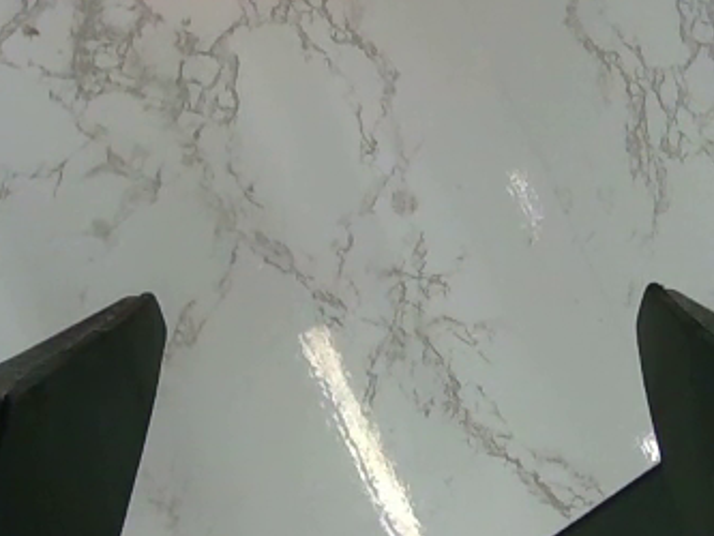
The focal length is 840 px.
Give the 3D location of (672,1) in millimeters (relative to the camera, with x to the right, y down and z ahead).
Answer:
(182, -154, 465)

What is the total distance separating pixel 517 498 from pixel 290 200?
0.170 meters

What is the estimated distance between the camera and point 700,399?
0.382ft

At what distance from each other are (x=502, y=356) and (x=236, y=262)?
13.1cm

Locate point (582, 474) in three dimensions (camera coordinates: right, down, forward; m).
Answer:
(0.106, 0.097, 0.398)

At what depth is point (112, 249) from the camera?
34.9 centimetres

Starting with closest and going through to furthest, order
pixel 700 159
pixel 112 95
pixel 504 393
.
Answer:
1. pixel 112 95
2. pixel 504 393
3. pixel 700 159

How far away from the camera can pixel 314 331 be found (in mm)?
369

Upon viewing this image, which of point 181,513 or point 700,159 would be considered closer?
point 181,513

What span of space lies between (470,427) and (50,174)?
0.694 feet

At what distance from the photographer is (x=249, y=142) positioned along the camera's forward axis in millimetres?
374

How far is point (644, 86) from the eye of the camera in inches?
17.63

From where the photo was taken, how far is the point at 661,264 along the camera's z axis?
43.2 cm

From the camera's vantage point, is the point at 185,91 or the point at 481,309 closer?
the point at 185,91

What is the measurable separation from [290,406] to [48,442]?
258 mm

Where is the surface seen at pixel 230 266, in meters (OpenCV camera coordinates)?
(-0.054, -0.001, 0.363)

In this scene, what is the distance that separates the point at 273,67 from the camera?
0.383 m

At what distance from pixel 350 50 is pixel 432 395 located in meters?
0.166

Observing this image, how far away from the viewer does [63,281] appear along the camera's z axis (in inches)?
13.45

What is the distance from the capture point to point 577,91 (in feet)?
1.423

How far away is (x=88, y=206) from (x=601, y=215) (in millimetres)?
247

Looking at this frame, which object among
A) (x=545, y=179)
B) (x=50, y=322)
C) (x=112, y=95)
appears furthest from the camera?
(x=545, y=179)

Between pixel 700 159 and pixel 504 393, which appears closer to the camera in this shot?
pixel 504 393
